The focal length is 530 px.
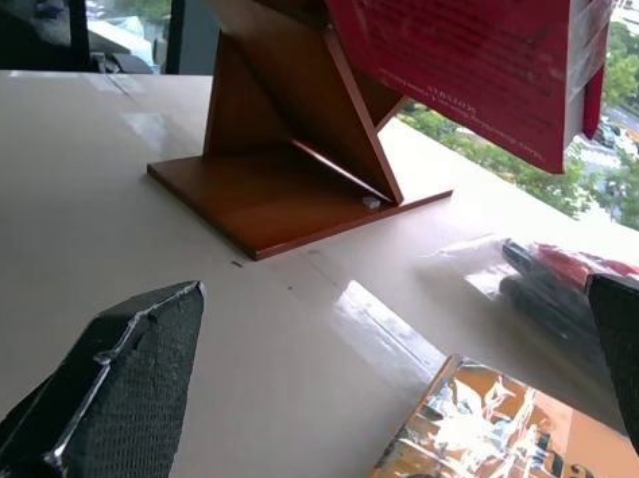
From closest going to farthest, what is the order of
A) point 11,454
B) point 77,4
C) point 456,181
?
point 11,454 → point 456,181 → point 77,4

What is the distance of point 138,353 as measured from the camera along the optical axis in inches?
2.95

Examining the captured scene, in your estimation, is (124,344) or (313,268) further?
(313,268)

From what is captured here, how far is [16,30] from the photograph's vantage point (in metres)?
0.86

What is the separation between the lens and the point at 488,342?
0.38m

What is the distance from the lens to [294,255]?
42.6 cm

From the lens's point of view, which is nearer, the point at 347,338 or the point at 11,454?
the point at 11,454

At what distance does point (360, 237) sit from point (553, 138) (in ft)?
0.78

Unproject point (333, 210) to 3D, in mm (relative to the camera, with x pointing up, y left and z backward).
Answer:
(25, -13, -474)

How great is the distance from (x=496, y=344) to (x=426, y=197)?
22.3 centimetres

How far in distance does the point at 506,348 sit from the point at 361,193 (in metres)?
0.21

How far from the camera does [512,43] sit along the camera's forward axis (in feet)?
0.74

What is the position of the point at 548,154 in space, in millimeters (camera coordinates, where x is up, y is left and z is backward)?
(43, -115, -261)

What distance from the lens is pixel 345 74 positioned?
0.34m

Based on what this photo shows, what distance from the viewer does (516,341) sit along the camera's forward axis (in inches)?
15.16

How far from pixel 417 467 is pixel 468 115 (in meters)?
0.18

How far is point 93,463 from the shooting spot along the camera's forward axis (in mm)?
63
